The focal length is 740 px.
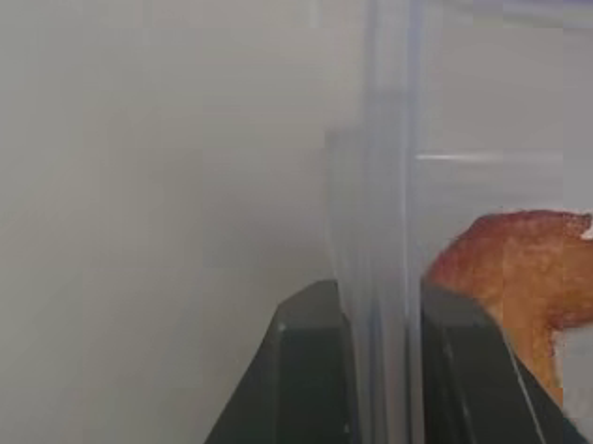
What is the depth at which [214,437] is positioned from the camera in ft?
0.223

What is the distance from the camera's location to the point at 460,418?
0.066 m

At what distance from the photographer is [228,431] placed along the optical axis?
6.7cm

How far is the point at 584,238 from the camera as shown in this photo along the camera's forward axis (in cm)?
12.8

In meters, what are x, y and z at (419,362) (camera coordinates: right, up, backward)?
(0.013, -0.015, -0.078)

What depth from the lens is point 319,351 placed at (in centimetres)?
7.3

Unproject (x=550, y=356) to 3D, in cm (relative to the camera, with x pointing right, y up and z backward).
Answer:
(4.2, -2.2, -12.1)

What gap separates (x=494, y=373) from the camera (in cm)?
7.1

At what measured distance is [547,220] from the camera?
12.9 centimetres

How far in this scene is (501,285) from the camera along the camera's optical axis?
0.117m

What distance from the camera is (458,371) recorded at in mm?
71

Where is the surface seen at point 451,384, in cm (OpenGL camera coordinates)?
(1.5, -1.6, -7.0)
